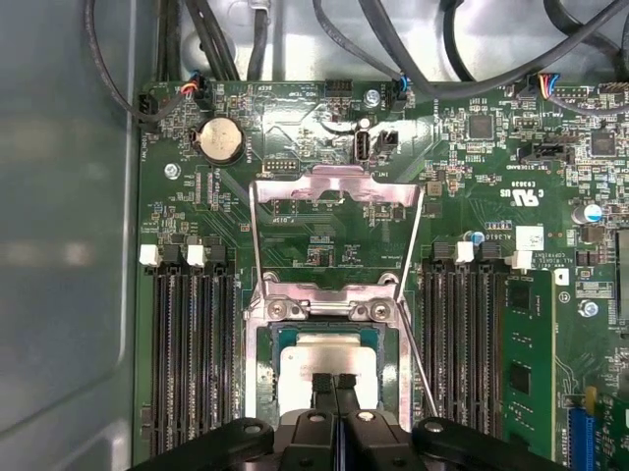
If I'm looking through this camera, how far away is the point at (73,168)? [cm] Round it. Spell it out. Fourteen centimetres
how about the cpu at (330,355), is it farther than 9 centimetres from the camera Yes
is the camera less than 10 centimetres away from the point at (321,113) No
